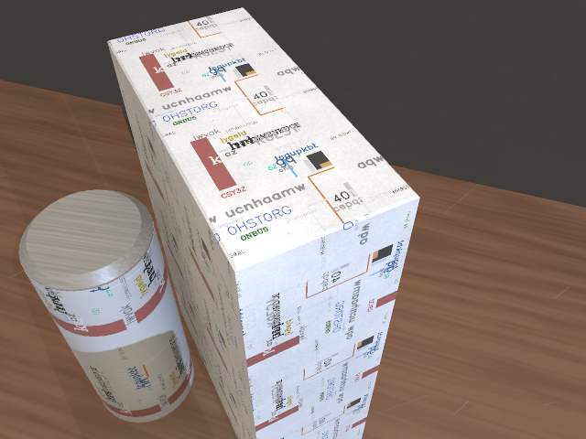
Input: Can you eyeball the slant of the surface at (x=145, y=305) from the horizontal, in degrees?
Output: Around 90 deg
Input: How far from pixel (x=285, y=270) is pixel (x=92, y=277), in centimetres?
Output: Around 9.5 cm
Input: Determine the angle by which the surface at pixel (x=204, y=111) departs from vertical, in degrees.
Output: Around 90 deg
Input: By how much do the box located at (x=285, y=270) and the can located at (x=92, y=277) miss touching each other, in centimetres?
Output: Around 0.6 cm
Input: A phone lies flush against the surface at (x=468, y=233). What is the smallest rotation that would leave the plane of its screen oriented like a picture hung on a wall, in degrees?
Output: Around 90 deg
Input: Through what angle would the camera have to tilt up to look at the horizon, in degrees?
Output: Around 48 deg
